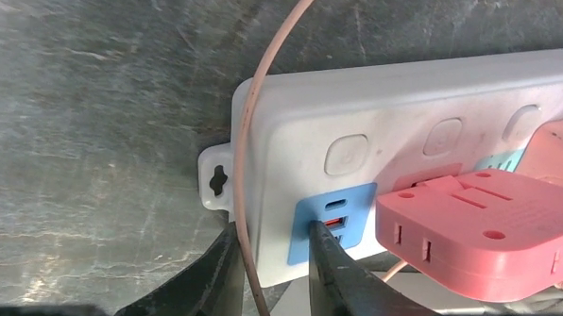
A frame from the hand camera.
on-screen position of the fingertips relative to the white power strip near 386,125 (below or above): below
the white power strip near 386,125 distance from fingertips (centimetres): 5
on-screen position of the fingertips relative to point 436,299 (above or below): above
